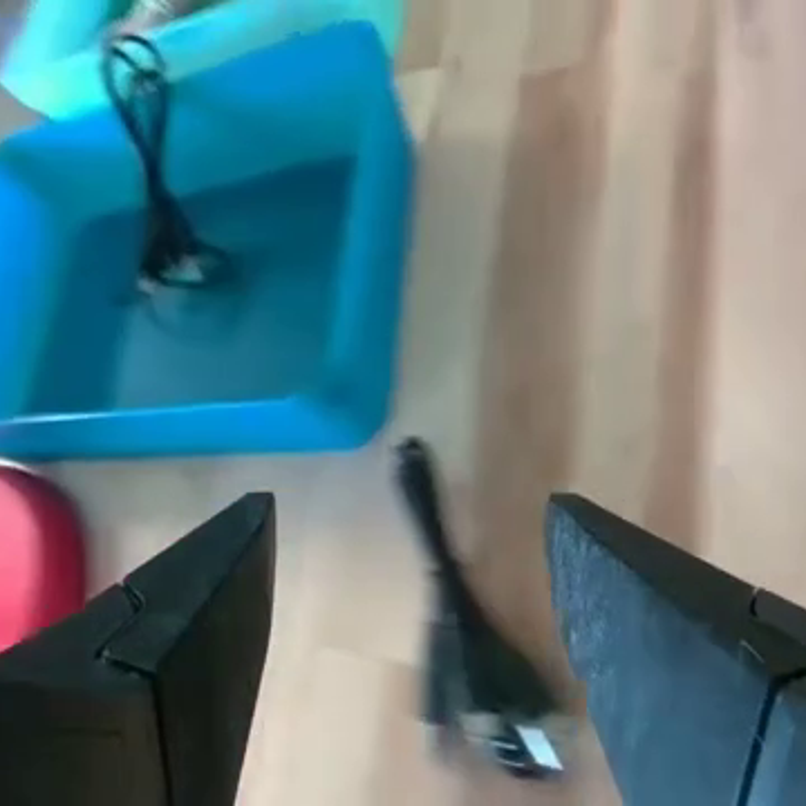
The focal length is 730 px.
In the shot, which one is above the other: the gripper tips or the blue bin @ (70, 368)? the blue bin @ (70, 368)
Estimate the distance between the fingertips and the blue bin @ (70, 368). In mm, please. 358mm
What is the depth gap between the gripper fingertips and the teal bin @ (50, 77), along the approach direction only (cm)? 38.6cm
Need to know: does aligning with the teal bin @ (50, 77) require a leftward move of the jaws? yes
